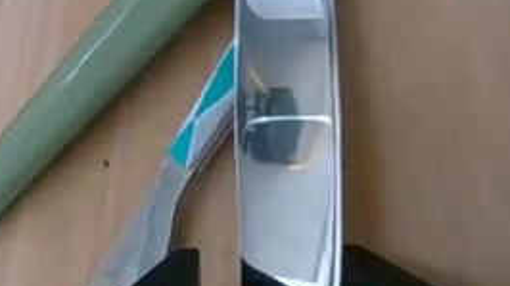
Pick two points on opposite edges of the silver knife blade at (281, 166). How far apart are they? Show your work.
Physical size ≈ 1.6 cm
Edges: (238, 166), (340, 166)
Apparent size = 340 − 238 = 102 px
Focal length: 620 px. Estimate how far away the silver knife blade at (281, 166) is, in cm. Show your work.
Depth = focal length × physical size ÷ apparent size = 620 × 1.6 ÷ 102 = 9.7 cm
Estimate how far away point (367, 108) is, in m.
0.112
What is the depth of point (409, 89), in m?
0.108
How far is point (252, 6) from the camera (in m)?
0.103
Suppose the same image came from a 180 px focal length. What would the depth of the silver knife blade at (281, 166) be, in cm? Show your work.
Depth = focal length × physical size ÷ apparent size = 180 × 1.6 ÷ 102 = 2.8 cm
